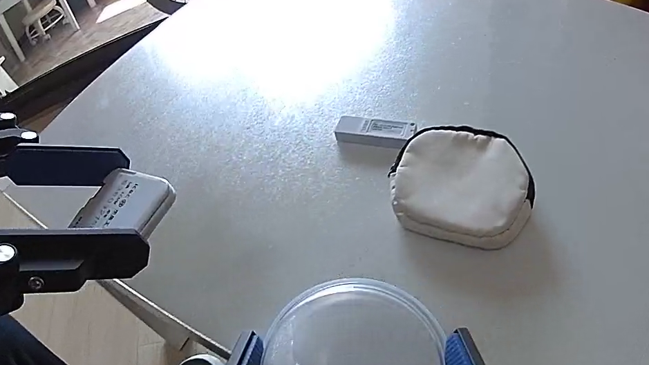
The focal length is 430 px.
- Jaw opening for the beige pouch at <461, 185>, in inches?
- The beige pouch at <461, 185> is roughly 3.4 in across.
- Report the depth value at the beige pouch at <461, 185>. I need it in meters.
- The beige pouch at <461, 185> has a depth from the camera of 0.240 m.
